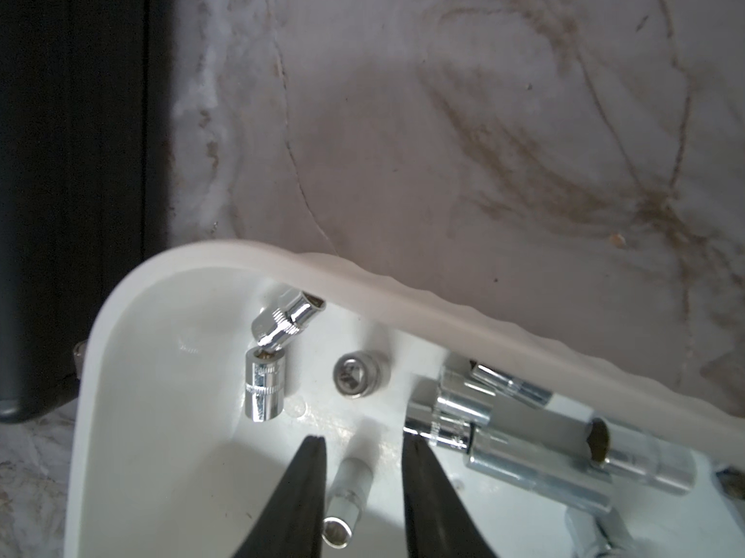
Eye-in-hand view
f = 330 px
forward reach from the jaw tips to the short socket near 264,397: 4 cm
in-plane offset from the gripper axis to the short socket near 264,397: left: 4 cm and down: 2 cm
